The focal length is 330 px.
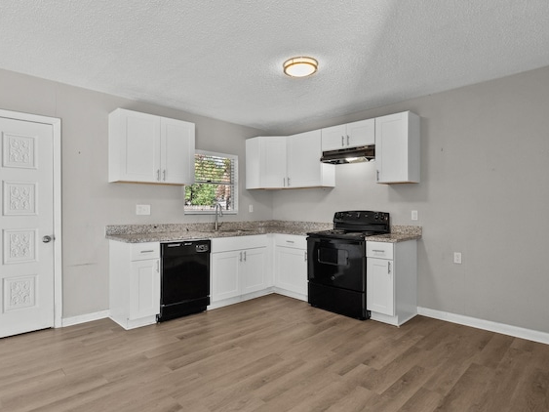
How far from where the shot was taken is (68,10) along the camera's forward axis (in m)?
2.18

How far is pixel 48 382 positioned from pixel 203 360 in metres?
1.10

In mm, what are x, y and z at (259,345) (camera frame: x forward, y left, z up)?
(3006, 136, -1264)

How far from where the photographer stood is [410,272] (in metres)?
3.85

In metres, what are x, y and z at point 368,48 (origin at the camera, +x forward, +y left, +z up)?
(2.76, -0.76, 1.28)

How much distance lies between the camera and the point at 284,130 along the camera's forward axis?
5597 millimetres

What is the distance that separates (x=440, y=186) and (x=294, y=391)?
9.02 ft

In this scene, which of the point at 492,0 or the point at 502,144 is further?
the point at 502,144

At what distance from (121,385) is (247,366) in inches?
36.2

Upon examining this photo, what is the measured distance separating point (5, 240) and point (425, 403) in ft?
12.4

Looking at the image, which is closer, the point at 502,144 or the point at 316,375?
the point at 316,375

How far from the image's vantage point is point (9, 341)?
299 cm

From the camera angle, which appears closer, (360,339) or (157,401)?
(157,401)

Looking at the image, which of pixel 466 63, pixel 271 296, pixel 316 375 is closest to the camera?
pixel 316 375

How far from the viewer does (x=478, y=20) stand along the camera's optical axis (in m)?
2.39

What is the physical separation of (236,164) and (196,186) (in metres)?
0.79

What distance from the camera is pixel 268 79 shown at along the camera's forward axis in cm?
342

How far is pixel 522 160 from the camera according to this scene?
3314 millimetres

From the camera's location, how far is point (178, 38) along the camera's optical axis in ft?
8.44

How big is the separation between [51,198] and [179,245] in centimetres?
138

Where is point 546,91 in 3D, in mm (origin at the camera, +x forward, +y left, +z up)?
(3195, -2507, 1057)

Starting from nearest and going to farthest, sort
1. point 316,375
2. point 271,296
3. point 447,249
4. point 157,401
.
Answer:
point 157,401
point 316,375
point 447,249
point 271,296

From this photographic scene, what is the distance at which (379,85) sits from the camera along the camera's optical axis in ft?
11.8
